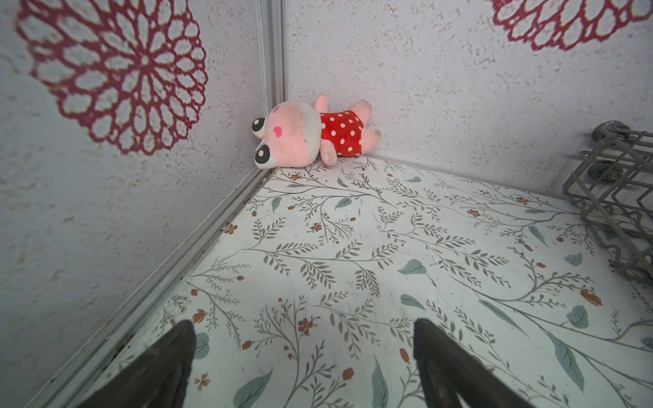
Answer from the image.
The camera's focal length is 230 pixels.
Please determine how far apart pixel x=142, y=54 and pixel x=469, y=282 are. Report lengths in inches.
15.5 in
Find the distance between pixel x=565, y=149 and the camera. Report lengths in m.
0.349 m
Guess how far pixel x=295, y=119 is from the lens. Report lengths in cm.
34.0 cm
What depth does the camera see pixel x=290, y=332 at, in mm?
199 mm
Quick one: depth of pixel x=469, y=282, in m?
0.238 m
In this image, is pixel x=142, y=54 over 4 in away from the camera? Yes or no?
Yes
